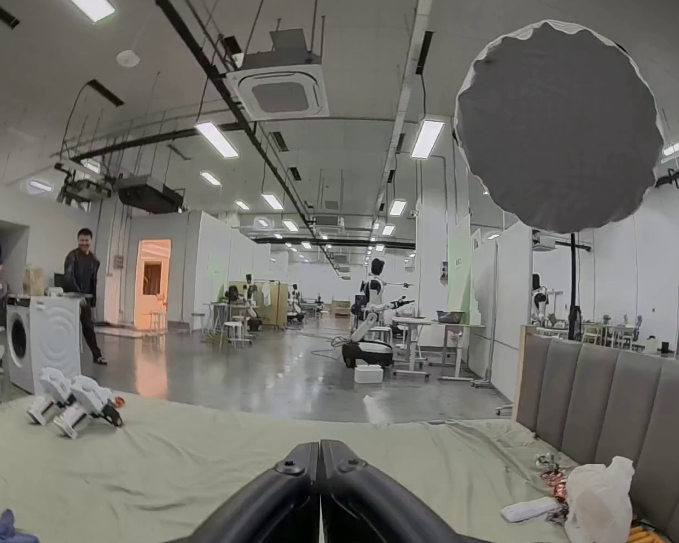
> Distance from camera: which is greater, pixel x=374, y=187 or pixel x=75, y=369?
It would be pixel x=374, y=187.
> camera to pixel x=109, y=151 distance pls
I'd say 4.84 m.
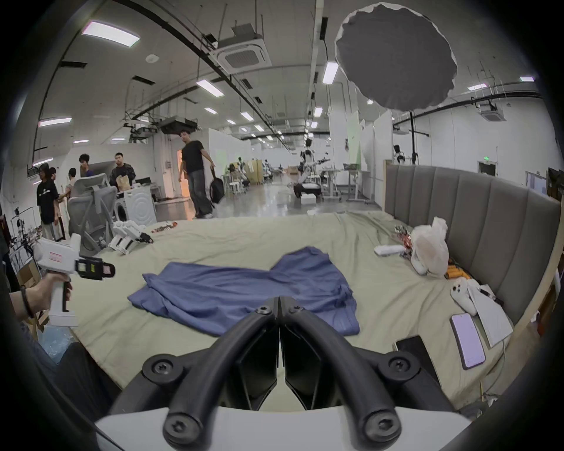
> camera to pixel x=294, y=94 distance pls
I'd say 6.00 m.
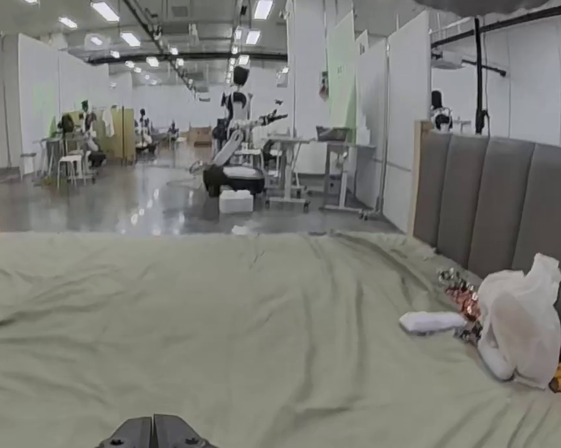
> camera to pixel x=302, y=91 distance pls
I'd say 5.85 m.
